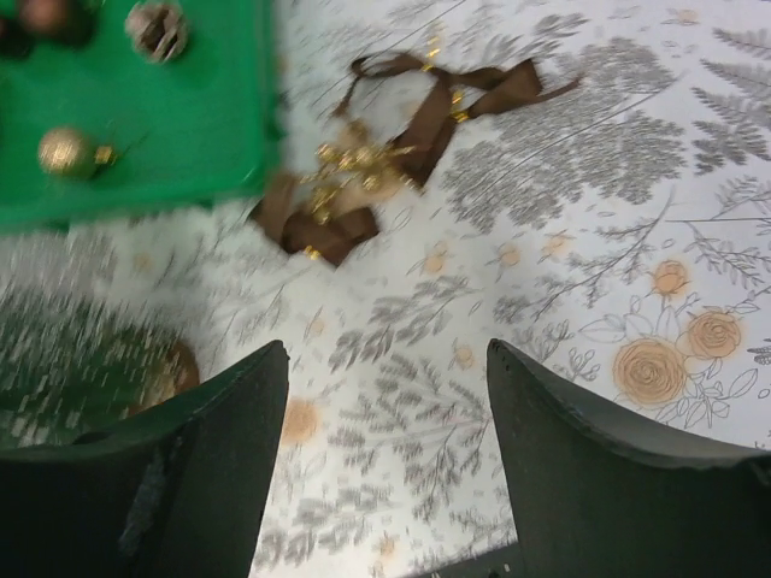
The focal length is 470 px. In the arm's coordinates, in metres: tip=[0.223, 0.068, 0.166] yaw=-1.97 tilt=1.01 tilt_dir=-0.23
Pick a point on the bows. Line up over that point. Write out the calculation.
Bows: at (410, 133)
Where the gripper would land: (453, 353)
Error right in the picture ≈ -0.019 m
Error up in the picture ≈ 0.135 m
Picture right, in the arm's axes = (cos(yaw), sin(yaw)) = (cos(-1.97), sin(-1.97)) = (-0.389, -0.921)
Picture up, in the arm's axes = (-sin(yaw), cos(yaw)) = (0.921, -0.389)
Move = error right × picture right + error up × picture up = -0.019 × (-0.389, -0.921) + 0.135 × (0.921, -0.389) = (0.132, -0.035) m
New position = tip + move = (0.223, 0.068) + (0.132, -0.035) = (0.355, 0.033) m
Length of the move = √(0.132² + (-0.035)²) = 0.137 m
Lined up to begin with (within 0.02 m)? 0.137 ≥ 0.02, so no
